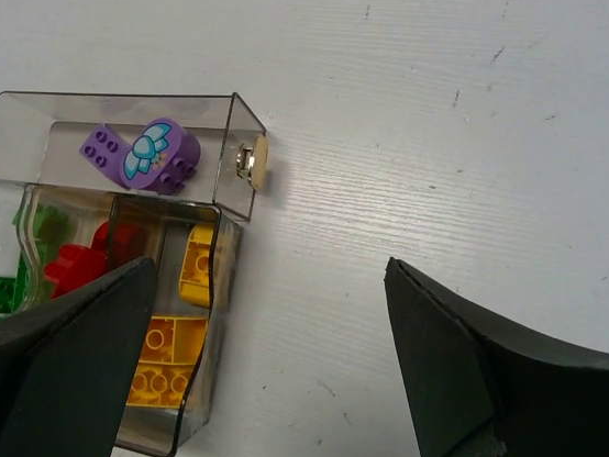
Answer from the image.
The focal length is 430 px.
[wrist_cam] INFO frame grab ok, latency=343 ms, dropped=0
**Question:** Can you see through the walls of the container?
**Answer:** Yes, they're clear plastic.

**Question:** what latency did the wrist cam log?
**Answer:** 343 ms

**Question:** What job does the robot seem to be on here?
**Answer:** Maybe sorting or storing toy bricks

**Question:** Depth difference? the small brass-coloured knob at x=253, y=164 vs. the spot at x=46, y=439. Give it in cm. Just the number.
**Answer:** 21.9

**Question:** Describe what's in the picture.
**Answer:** A view between two dark gripper fingers of a scuffed white surface, with clear plastic compartments at the left holding colourful toy bricks.

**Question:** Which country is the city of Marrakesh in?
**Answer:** Morocco

